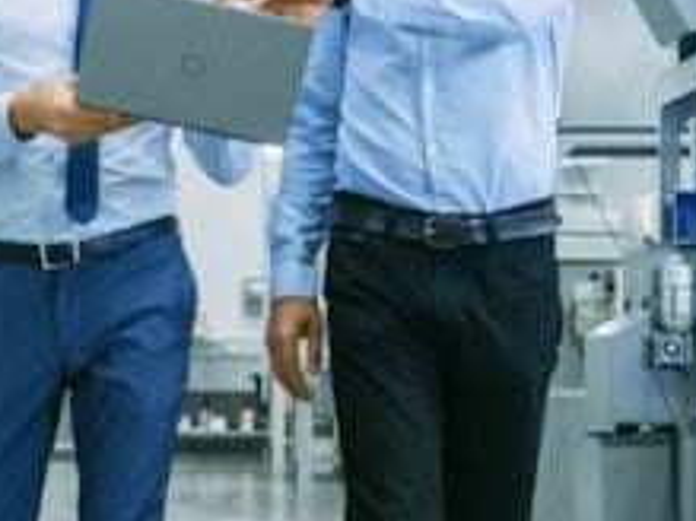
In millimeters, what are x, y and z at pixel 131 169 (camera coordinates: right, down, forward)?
(-263, -110, 2755)

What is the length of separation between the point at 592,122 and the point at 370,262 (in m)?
5.57

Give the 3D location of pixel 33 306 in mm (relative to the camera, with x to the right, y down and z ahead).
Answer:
(-378, 55, 2719)

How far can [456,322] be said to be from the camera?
9.05 feet

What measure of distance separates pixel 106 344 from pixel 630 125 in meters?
5.71

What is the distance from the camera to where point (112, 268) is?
8.92 ft

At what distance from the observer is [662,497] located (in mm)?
5412

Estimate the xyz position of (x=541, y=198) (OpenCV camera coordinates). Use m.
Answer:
(0.24, -0.08, 2.86)

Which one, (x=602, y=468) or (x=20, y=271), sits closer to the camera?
(x=20, y=271)

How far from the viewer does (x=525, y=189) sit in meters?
2.84

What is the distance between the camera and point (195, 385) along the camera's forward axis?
1498 centimetres

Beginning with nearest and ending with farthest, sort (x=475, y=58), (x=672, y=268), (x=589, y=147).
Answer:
(x=475, y=58) < (x=672, y=268) < (x=589, y=147)

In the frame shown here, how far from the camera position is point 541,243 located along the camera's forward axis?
9.33 feet

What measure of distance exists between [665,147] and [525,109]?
302 cm

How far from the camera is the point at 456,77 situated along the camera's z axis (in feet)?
9.30

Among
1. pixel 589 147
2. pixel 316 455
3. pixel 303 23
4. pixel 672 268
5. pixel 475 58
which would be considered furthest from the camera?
pixel 316 455

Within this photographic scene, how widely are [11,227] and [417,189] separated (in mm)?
500

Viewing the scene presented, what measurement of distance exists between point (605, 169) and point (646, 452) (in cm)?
760

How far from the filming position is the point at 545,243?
284cm

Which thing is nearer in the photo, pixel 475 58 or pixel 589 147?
pixel 475 58

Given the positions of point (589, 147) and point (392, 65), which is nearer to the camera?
point (392, 65)

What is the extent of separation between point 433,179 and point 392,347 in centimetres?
21

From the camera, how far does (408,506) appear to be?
2755 millimetres
